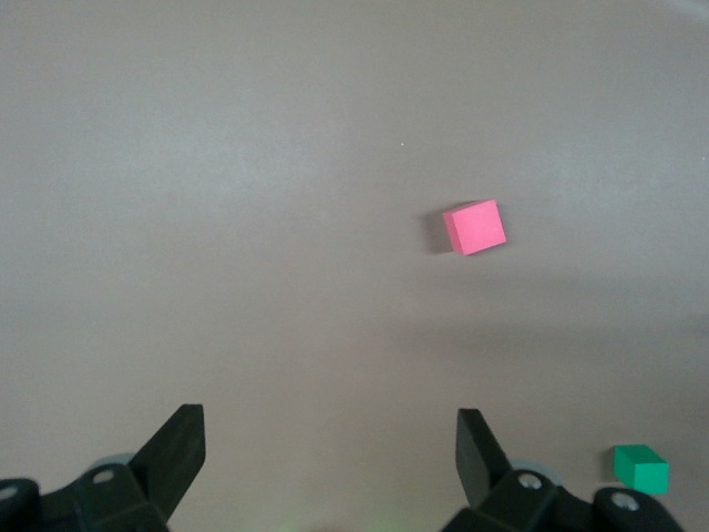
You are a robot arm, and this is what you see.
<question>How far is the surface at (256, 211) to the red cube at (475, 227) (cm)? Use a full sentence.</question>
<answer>As the crow flies, the surface at (256, 211) to the red cube at (475, 227) is 31 cm.</answer>
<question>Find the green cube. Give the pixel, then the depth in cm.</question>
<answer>(641, 469), 63 cm</answer>
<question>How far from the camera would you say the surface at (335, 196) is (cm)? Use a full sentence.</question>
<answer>The depth of the surface at (335, 196) is 62 cm.</answer>
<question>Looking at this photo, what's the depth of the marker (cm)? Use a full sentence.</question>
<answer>I don't see the marker anywhere in the frame.</answer>
